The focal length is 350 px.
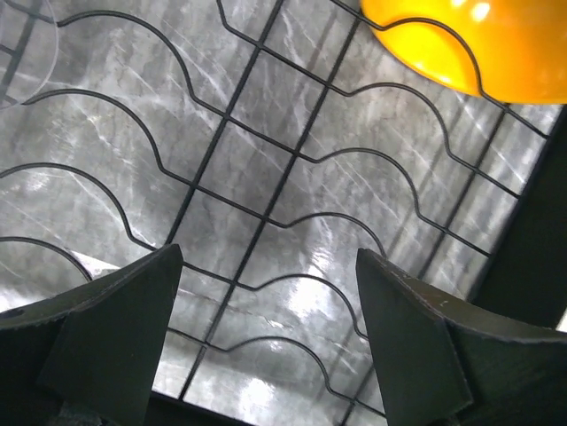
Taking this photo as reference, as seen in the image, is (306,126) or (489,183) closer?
(306,126)

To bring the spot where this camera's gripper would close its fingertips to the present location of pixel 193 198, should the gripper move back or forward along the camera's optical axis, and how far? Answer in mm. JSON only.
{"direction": "forward", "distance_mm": 37}

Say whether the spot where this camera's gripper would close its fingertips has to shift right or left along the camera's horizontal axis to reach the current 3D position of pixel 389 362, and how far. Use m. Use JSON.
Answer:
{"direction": "right", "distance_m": 0.039}

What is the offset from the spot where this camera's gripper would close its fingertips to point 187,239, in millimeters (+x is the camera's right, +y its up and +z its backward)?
(-46, 5, -40)

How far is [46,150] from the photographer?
17.2cm

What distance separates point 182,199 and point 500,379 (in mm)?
162

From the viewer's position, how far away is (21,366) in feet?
0.199

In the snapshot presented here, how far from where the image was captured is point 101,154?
0.177m

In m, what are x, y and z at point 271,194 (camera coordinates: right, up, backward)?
(-0.006, 0.011, -0.192)

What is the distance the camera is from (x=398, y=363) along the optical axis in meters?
0.098

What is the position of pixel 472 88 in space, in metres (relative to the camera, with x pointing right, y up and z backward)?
(0.102, 0.068, -0.184)

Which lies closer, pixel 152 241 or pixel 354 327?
pixel 152 241

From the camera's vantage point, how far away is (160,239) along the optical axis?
7.35 inches

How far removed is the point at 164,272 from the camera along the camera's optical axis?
5.12 inches

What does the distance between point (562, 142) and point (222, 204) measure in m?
0.209

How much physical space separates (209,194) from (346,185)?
0.253ft

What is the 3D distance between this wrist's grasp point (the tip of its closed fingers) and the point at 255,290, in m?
0.056

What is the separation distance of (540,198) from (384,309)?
162mm

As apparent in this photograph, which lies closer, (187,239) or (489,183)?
(187,239)

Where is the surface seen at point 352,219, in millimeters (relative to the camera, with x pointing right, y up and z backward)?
(40, -3, -201)

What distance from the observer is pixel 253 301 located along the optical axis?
19.9 cm

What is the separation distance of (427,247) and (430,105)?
8.4 cm

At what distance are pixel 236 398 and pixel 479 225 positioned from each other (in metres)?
0.182

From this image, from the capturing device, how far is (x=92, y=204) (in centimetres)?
17.9

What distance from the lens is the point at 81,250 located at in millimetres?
181
